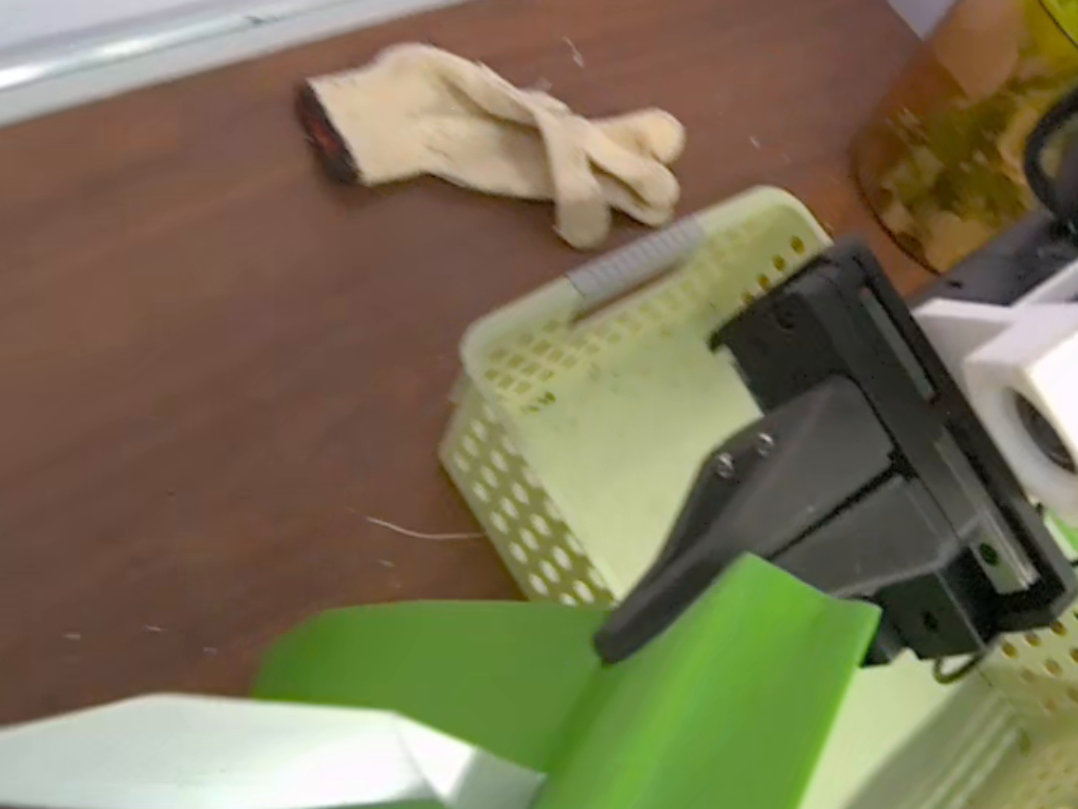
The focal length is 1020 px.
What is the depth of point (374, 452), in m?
0.451
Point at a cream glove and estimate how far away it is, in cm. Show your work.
Location: (408, 117)
Endpoints: (301, 90), (677, 195)
Span in pixels = sqrt((677 - 301)**2 + (195 - 90)**2) = 390 px
Real span ~ 21.0 cm
Distance = focal length * real span / span in pixels = 1020 * 21.0 / 390 = 54.9 cm
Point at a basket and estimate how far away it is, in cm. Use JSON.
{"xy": [983, 787], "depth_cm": 47.1}
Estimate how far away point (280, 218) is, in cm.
49.2
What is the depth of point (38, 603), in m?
0.375
